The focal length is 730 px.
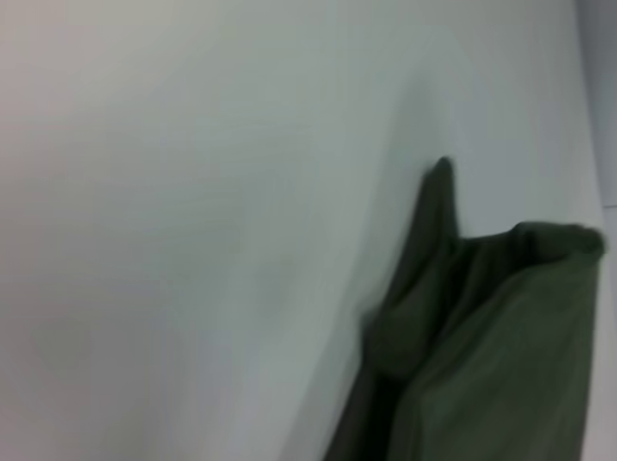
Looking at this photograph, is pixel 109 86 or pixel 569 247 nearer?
pixel 109 86

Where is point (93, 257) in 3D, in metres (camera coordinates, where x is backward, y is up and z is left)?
(-0.138, -0.005, 0.041)

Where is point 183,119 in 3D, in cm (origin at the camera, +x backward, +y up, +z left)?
(-16.7, 2.6, 2.9)

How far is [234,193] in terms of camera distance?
18.4cm

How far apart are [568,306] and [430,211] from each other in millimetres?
67

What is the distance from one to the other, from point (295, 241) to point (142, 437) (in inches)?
3.20

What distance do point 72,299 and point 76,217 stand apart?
15mm

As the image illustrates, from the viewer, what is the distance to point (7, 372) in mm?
119

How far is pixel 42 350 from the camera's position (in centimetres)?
12.6

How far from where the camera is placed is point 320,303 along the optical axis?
8.80 inches

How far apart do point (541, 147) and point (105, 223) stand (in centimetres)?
52.0

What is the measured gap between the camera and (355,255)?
0.251m

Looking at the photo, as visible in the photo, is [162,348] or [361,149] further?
[361,149]

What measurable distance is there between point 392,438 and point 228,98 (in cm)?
12.2

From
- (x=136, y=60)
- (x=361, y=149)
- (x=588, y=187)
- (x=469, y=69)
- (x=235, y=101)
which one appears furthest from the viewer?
(x=588, y=187)

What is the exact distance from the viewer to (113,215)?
14.4 cm

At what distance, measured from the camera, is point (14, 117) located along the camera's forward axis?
12.4 centimetres

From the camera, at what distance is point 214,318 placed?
172 mm

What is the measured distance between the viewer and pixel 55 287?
129 mm

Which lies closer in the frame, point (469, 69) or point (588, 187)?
point (469, 69)

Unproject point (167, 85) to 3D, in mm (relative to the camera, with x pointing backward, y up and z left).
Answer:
(-163, 33, 31)

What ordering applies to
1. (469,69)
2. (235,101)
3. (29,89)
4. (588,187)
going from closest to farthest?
1. (29,89)
2. (235,101)
3. (469,69)
4. (588,187)

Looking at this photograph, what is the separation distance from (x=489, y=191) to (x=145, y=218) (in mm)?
318
